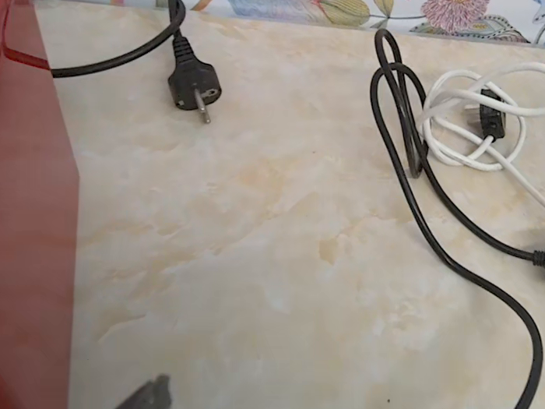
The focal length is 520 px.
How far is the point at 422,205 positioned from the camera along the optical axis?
442mm

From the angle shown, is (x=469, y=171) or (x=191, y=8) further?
(x=191, y=8)

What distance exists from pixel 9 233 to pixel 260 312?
0.17m

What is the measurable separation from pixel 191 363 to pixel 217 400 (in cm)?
2.6

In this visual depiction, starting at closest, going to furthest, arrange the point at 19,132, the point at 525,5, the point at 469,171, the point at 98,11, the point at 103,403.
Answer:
the point at 19,132 → the point at 103,403 → the point at 469,171 → the point at 98,11 → the point at 525,5

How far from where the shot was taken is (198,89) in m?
0.44

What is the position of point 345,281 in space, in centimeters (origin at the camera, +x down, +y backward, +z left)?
(5.1, -39.3, -5.5)

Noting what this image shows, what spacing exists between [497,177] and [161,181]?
29.2 cm

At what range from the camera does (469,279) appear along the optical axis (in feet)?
1.32

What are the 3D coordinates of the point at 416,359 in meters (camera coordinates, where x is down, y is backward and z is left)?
(0.099, -0.365, -0.100)

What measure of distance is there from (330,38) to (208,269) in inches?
11.12

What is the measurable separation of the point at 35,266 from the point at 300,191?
0.20 m

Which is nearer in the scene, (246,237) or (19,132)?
(19,132)

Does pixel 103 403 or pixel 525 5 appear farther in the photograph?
pixel 525 5

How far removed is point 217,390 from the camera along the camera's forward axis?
345 millimetres

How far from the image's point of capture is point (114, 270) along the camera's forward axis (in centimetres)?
37.9

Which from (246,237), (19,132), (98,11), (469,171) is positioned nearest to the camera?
(19,132)

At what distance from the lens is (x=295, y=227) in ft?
1.35

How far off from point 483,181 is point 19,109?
0.36 meters

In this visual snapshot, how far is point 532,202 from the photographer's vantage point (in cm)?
46.2

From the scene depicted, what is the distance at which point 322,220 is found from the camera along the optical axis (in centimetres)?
41.9

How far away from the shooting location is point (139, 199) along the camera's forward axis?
16.13 inches

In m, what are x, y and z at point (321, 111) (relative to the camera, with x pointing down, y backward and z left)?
(-0.080, -0.487, -0.047)
